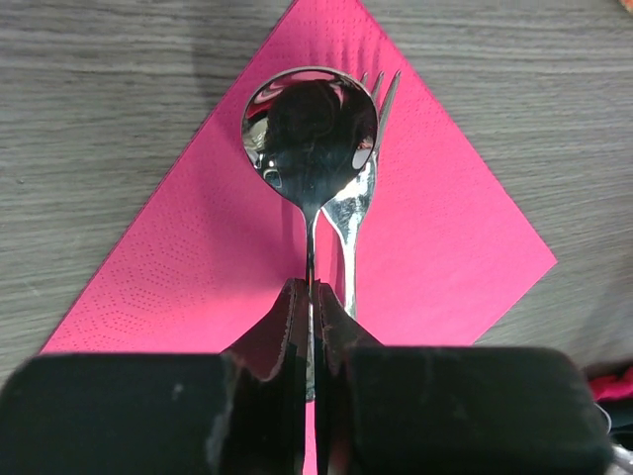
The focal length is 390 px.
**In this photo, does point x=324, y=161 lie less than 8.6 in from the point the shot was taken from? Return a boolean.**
true

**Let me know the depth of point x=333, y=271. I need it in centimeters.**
16

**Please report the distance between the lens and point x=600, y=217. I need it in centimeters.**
21

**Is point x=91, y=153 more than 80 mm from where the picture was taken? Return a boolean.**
true

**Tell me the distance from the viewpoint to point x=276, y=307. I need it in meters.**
0.11

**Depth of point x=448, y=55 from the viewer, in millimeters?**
129

